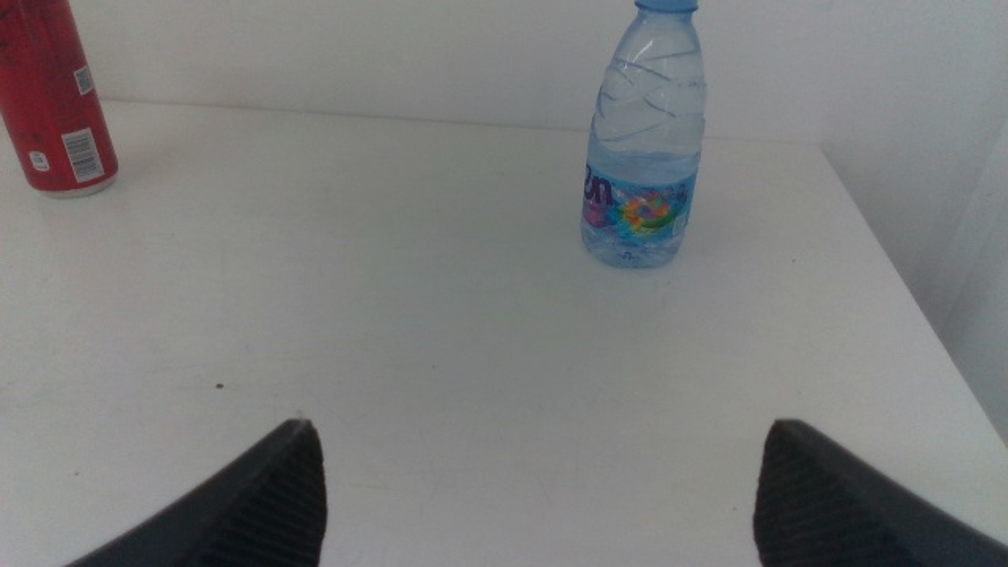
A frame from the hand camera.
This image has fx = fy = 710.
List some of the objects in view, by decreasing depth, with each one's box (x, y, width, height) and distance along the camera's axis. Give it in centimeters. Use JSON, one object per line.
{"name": "red soda can", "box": [0, 0, 118, 197], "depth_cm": 46.0}
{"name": "clear plastic water bottle", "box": [581, 0, 125, 268], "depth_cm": 38.8}

